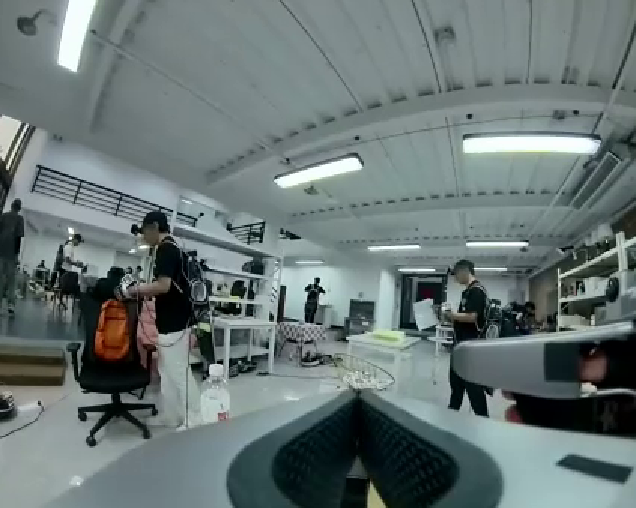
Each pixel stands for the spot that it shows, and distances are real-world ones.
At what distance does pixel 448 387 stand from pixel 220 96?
467.8cm

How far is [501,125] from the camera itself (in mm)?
1633

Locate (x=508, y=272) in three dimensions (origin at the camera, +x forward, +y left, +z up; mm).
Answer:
(4618, -4892, -369)

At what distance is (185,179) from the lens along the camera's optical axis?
11.104 feet

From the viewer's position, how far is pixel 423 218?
4.09 metres

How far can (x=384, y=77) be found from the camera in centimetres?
159.1

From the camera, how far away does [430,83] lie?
1515 millimetres

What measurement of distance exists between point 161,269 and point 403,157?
265.9cm

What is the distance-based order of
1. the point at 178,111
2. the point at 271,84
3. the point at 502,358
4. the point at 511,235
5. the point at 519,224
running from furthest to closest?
the point at 511,235 > the point at 519,224 > the point at 178,111 > the point at 271,84 > the point at 502,358

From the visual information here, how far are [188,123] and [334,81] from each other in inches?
69.50

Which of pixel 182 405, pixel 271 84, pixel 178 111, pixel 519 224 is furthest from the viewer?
pixel 519 224

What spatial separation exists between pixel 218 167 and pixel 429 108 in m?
2.95

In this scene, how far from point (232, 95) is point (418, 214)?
3.44m

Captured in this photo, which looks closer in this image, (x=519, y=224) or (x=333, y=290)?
(x=519, y=224)

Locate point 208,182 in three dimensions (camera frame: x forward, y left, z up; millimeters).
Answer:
(3525, 1752, 1147)

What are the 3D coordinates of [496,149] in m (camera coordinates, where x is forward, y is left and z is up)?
(1.523, -1.478, 0.957)

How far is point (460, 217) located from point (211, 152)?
13.881 ft

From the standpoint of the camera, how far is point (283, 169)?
127.25 inches

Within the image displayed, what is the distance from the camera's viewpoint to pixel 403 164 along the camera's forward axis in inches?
105.22

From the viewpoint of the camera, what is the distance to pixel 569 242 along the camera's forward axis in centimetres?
323.4

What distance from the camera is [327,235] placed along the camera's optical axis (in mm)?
5555

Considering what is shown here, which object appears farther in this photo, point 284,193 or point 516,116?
point 284,193
